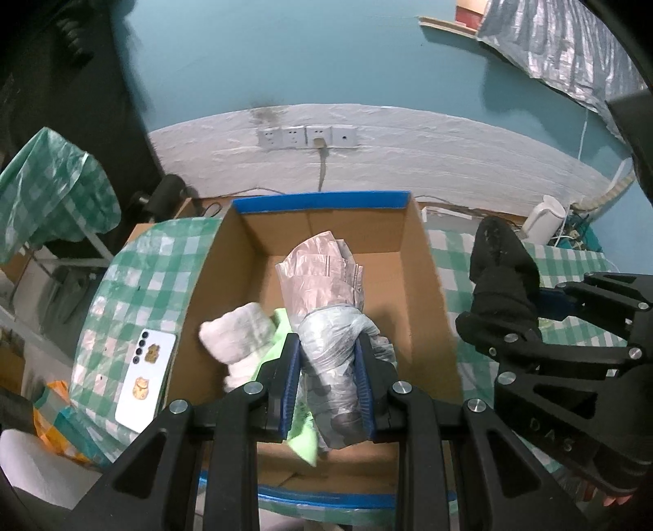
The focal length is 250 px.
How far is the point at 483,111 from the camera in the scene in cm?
55.3

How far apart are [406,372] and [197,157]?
1.01m

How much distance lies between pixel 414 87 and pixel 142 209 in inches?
41.07

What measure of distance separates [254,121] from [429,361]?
847 mm

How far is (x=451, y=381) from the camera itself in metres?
0.16

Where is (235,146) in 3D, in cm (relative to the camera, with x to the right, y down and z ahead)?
(-32.7, -47.2, 79.4)

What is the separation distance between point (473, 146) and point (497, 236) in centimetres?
80.5

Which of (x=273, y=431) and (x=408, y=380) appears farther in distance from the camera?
(x=408, y=380)

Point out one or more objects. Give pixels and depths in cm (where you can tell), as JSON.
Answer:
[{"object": "white cloth", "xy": [239, 339], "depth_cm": 21.9}, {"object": "light green cloth", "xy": [279, 331], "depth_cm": 24.9}, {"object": "white kettle", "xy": [545, 218]}, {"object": "sock", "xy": [501, 278], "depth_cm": 11.0}, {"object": "white phone", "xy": [145, 379], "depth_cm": 26.2}, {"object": "open cardboard box", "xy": [420, 253], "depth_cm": 24.8}]

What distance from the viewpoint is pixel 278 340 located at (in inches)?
9.55

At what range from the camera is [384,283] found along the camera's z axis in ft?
1.09

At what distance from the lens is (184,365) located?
18.8 cm

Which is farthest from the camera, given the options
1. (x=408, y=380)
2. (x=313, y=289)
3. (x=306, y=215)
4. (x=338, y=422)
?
(x=306, y=215)

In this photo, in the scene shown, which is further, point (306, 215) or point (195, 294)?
point (306, 215)

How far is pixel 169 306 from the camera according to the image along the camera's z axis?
342mm

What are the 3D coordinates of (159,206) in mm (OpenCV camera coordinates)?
(-618, -256, 765)

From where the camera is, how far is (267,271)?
1.181ft

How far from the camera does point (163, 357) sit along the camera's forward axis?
0.29 meters
